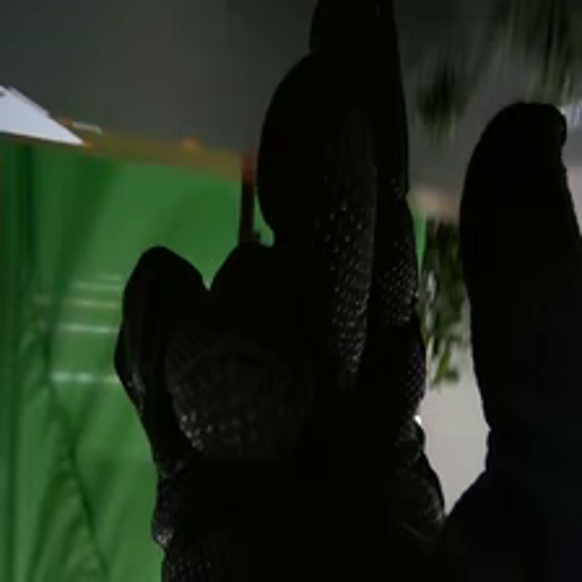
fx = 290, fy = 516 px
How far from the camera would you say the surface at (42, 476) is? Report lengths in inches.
46.9 inches
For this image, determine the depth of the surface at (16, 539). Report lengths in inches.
46.5 inches
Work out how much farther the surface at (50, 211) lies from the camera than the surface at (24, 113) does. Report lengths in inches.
34.9 inches
